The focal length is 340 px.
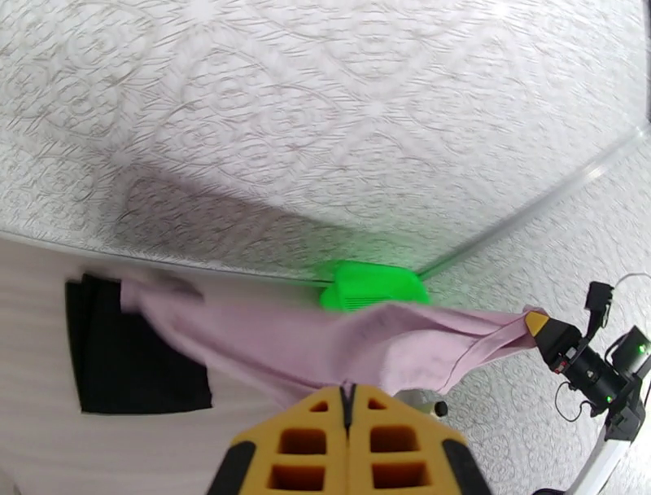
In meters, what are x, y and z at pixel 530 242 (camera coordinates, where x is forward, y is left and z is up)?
(0.801, -0.509, -0.010)

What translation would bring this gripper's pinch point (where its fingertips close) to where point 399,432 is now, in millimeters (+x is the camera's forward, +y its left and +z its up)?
(-22, -12, 3)

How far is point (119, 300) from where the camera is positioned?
42.5 cm

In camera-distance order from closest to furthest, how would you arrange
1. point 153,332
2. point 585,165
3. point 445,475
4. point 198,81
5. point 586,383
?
point 445,475, point 198,81, point 586,383, point 153,332, point 585,165

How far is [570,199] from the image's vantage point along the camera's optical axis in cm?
73.4

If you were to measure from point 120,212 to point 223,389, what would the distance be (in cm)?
33.3

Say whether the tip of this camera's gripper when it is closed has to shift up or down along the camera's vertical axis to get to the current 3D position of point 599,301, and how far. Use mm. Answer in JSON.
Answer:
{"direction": "down", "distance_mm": 42}

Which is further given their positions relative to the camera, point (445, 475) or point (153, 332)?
point (153, 332)

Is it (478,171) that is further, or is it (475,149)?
(478,171)

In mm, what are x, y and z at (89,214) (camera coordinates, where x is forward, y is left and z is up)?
(387, 359, 34)

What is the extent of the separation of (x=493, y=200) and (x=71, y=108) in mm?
791

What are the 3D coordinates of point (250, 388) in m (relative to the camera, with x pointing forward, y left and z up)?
(0.555, 0.159, -0.270)

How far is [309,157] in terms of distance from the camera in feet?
1.465

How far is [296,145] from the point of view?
420 mm

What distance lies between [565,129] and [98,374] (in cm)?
89.9

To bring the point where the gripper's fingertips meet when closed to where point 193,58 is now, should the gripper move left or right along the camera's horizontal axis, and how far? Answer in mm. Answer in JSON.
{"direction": "left", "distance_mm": 141}

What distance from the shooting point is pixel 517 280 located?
0.813 meters

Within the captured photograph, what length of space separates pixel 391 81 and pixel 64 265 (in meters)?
0.545

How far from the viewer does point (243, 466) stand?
5.1 centimetres

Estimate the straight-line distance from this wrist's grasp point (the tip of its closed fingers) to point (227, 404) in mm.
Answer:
514

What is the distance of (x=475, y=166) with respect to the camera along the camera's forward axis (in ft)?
1.884

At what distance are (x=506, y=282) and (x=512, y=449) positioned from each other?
49.7cm

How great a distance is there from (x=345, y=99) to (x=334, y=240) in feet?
1.110

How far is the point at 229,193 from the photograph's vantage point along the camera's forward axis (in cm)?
46.0

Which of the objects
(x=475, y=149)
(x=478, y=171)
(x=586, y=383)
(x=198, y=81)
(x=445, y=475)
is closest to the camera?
(x=445, y=475)

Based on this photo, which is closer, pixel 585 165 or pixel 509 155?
pixel 509 155

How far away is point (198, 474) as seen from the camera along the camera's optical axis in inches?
15.49
